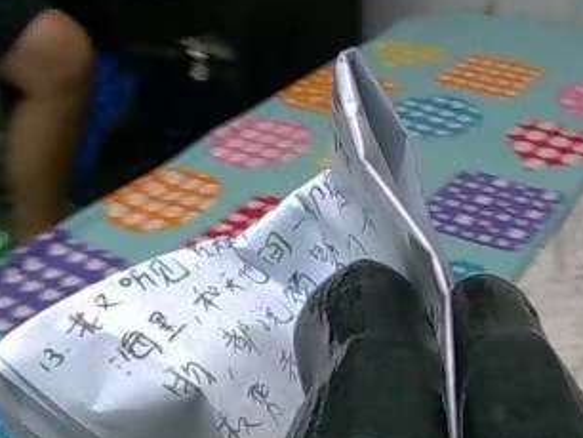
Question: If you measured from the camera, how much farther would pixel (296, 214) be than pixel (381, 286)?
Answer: 0.05 meters

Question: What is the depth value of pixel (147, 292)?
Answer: 0.12 meters

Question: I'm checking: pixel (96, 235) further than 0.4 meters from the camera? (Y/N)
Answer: Y

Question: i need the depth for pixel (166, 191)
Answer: 0.94 meters

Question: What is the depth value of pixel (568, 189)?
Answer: 0.87 meters

